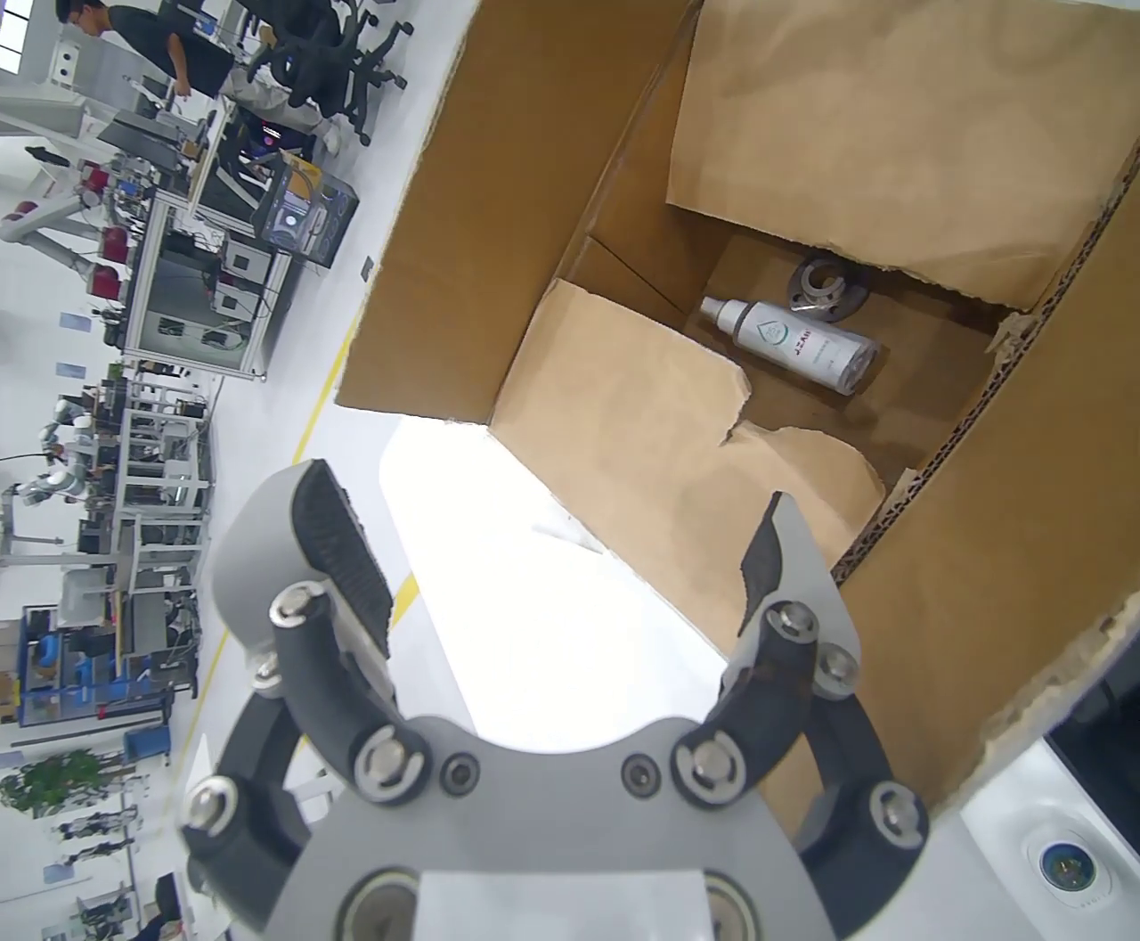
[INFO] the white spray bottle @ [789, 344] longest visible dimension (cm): 14
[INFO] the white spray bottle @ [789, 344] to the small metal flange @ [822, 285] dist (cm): 6
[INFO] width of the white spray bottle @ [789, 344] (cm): 4
